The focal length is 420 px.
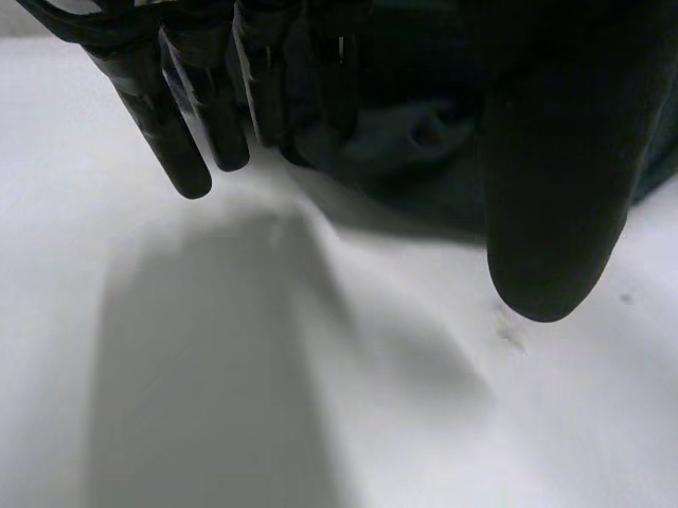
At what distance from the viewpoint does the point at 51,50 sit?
19.52 inches
